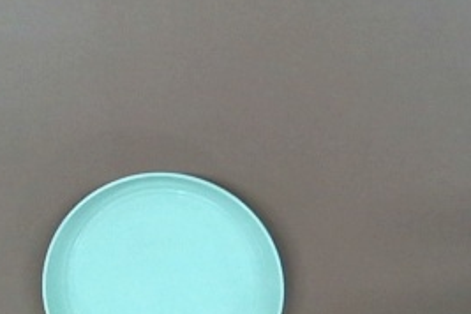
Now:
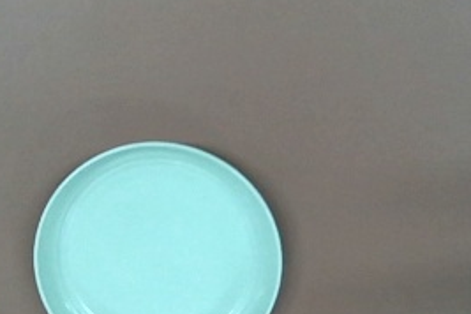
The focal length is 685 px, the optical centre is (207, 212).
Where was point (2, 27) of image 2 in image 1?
[14, 63]
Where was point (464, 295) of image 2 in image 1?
out of view
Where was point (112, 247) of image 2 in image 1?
[118, 275]
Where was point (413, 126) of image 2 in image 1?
[411, 156]
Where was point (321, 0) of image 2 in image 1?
[320, 36]
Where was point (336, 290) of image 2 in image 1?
out of view
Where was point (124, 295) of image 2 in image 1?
out of view
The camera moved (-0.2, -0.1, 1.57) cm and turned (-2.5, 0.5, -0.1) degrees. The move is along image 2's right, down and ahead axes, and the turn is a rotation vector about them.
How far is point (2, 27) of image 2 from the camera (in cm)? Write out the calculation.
Same point in image 1: (14, 63)
Lens distortion: small
Corrected for the turn = (14, 63) rotated by (2.5, -0.5, 0.1) degrees = (6, 31)
Shift in x = 6 - 2 = 4 px, too small to triangulate
Depth: about 53.0 cm
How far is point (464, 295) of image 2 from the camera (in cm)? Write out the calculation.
Same point in image 1: out of view, so can't triangulate
Depth: about 57.3 cm
